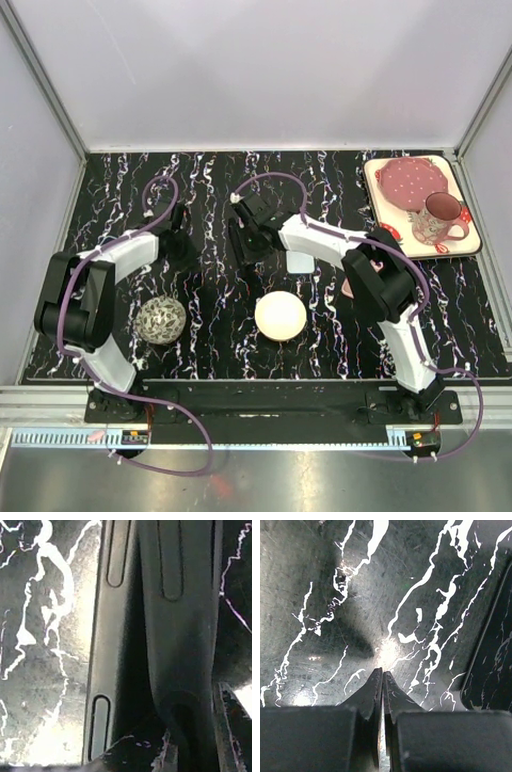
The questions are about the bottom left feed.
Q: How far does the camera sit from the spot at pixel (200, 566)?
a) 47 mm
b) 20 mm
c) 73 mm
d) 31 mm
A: c)
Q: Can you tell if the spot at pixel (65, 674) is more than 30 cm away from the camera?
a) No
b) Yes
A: a)
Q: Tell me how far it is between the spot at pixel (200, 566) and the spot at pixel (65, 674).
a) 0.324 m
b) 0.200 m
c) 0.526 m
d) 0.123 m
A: d)
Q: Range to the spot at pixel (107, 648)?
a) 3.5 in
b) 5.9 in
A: a)
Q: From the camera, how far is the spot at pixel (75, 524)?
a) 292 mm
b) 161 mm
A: b)
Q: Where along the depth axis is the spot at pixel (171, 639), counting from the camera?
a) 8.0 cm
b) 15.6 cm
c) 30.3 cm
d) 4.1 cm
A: a)
